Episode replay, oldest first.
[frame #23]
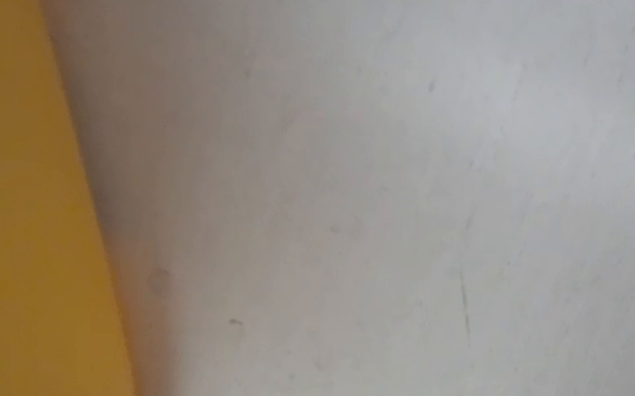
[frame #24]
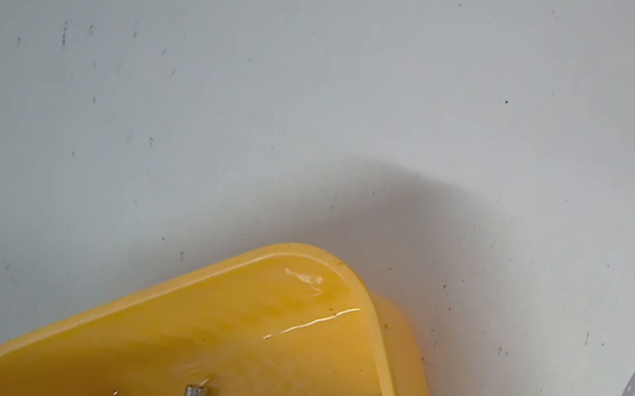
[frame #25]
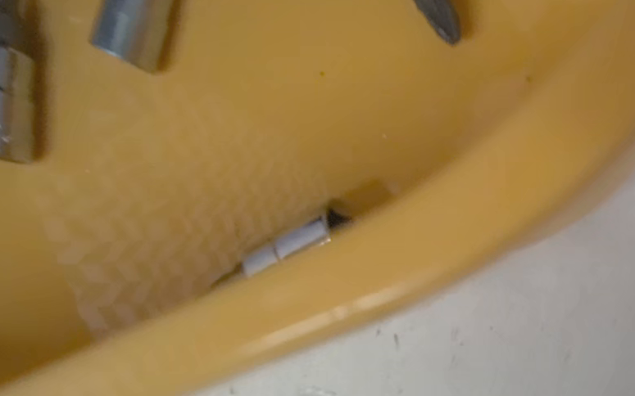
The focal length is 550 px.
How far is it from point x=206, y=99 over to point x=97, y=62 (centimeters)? 2.9
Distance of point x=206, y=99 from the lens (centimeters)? 13.5
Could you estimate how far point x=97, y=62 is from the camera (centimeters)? 15.1
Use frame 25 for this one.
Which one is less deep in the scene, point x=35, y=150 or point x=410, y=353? point x=410, y=353
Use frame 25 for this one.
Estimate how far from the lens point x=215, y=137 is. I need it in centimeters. 13.3
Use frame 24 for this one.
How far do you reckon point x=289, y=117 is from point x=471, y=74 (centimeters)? 11.5
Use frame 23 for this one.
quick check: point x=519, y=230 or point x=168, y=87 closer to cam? point x=519, y=230
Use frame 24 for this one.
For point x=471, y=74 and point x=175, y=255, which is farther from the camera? point x=175, y=255
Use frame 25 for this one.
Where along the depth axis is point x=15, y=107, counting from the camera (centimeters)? 15.6
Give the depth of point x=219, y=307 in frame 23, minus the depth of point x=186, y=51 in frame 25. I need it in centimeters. -3.0
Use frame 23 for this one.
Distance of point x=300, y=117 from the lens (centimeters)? 10.8
